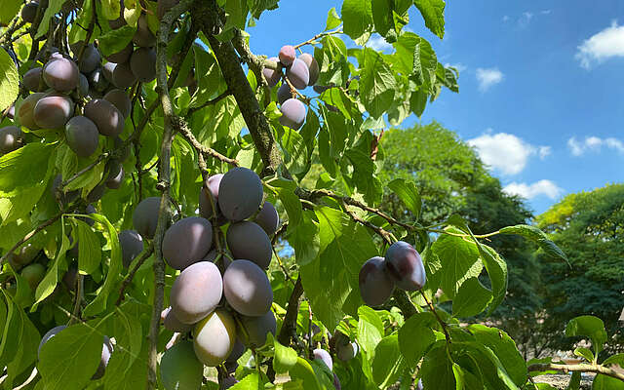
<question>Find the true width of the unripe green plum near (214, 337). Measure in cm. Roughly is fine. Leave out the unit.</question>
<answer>4</answer>
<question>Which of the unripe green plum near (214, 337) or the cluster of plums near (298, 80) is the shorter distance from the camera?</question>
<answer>unripe green plum</answer>
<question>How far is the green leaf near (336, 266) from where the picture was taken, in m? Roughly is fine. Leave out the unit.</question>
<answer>0.55</answer>
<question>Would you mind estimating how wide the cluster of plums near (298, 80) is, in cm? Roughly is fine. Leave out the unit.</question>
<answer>7</answer>
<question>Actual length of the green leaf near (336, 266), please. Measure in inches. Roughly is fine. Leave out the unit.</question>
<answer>4</answer>
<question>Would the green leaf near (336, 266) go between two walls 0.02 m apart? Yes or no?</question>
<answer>No.</answer>
